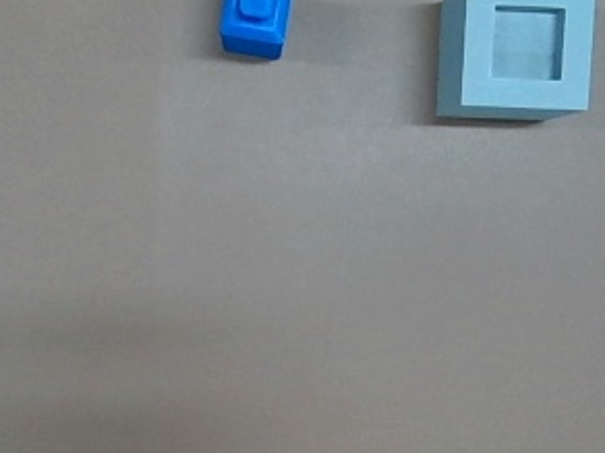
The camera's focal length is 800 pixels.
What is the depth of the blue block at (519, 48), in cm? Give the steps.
Physical size ≈ 10.9 cm
Edges: (439, 45), (590, 51)
Size in pixels = sqrt((590 - 439)^2 + (51 - 45)^2) = 151 px
Depth = focal length * physical size / size in pixels = 800 * 10.9 / 151 = 57.7 cm
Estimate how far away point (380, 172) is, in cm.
63.3
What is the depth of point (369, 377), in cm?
64.9
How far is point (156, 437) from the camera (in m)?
0.649
